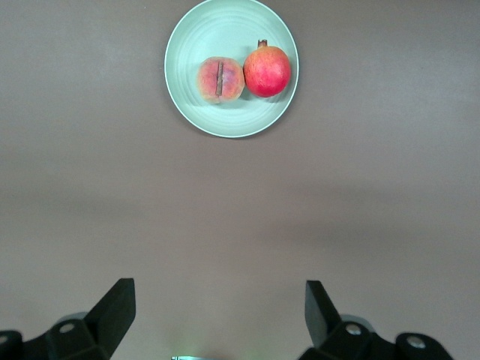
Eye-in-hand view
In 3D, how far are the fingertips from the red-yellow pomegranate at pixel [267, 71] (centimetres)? About 36.8 cm.
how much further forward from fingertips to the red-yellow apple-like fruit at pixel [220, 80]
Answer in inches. About 12.1 in.
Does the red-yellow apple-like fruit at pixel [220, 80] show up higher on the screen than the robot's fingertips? Yes.
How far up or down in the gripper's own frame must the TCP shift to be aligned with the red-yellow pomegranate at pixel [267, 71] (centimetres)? Up 19.5 cm.
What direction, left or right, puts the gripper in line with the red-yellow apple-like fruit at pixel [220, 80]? Left.
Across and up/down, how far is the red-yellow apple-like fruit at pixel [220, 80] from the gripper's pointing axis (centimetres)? Left 1.9 cm, up 18.1 cm.
